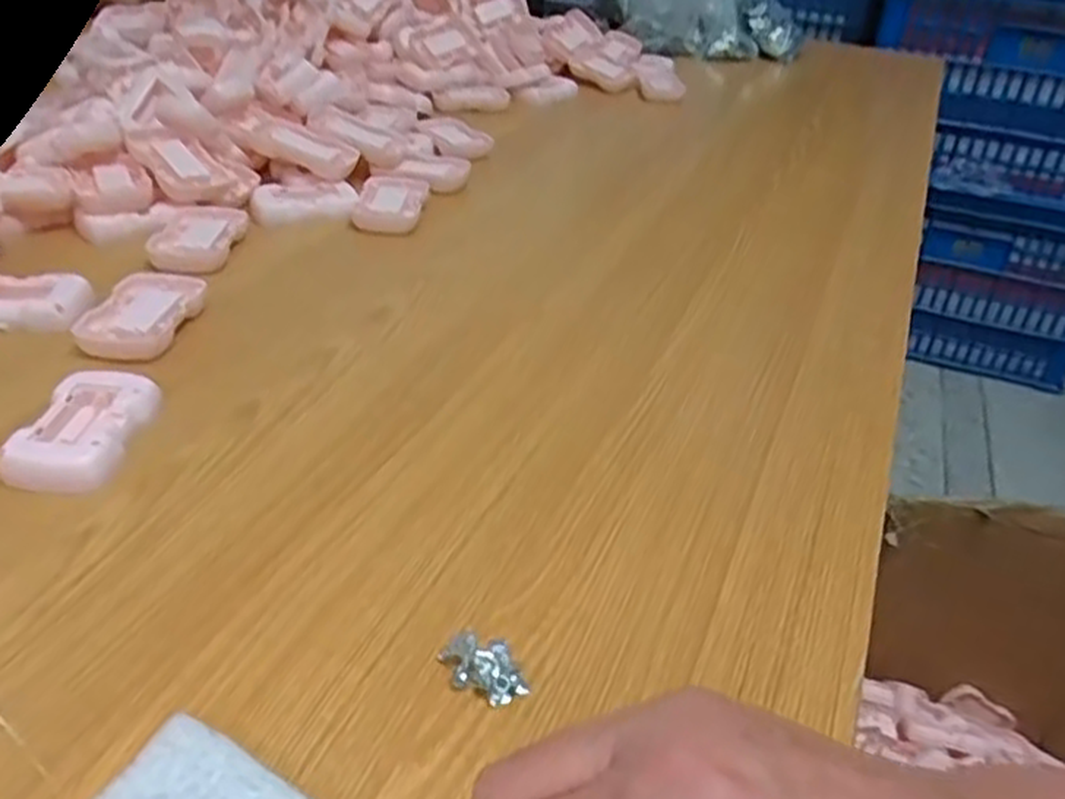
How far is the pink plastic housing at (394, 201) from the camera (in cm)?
75.2
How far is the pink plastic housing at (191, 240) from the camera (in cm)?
66.8
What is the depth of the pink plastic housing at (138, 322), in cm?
56.7
